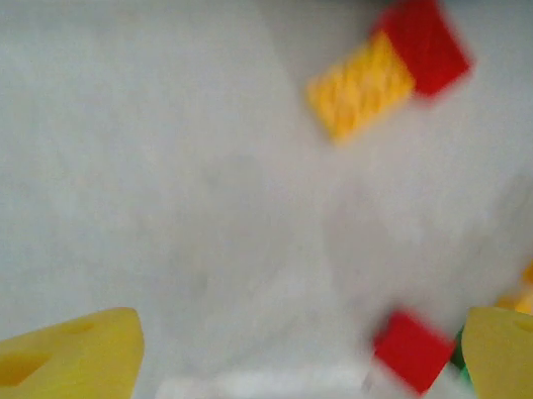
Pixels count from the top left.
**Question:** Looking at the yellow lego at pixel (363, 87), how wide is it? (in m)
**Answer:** 0.032 m

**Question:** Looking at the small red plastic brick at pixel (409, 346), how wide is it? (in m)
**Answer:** 0.033 m

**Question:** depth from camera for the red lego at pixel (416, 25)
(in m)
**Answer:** 0.197 m

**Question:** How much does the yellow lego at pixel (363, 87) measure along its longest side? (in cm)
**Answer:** 5.0 cm

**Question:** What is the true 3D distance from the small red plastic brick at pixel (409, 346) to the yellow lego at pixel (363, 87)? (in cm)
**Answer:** 13.3 cm

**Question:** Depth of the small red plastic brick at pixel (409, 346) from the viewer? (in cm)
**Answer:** 20.1 cm

